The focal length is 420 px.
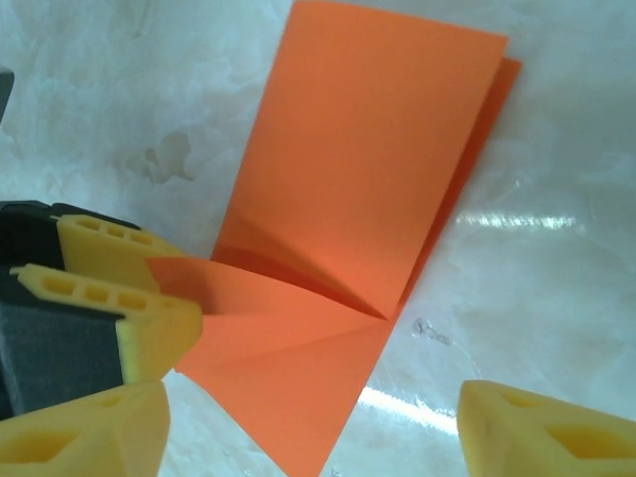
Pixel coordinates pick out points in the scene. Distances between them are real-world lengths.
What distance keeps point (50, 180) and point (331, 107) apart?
0.817 feet

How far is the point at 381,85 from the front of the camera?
0.151m

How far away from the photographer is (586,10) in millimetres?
116

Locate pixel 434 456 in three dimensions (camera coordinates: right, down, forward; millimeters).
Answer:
(42, 78, 148)

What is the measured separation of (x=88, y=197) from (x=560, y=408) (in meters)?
0.286

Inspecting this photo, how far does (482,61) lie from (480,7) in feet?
0.055

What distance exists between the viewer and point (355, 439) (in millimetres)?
167

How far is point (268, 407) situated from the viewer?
7.53 inches

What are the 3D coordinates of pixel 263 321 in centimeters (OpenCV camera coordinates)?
(-2.3, 3.6, 17.9)

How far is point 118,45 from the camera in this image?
24.4cm

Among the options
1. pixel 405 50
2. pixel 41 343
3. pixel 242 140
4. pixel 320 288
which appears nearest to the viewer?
pixel 41 343

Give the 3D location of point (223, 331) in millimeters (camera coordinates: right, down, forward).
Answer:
(-43, 42, 187)

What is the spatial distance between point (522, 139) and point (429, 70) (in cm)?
3.9

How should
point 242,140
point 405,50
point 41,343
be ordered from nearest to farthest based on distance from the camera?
point 41,343 → point 405,50 → point 242,140

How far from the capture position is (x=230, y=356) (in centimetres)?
19.6

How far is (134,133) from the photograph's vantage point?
0.240 metres

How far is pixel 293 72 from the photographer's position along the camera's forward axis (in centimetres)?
17.2

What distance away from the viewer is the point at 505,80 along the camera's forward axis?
0.128 meters

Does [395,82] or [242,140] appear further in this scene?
[242,140]

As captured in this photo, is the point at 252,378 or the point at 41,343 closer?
the point at 41,343

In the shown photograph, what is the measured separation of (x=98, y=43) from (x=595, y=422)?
0.993 feet

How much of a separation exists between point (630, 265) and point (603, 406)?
0.041 meters

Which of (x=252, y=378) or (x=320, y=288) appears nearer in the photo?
(x=320, y=288)
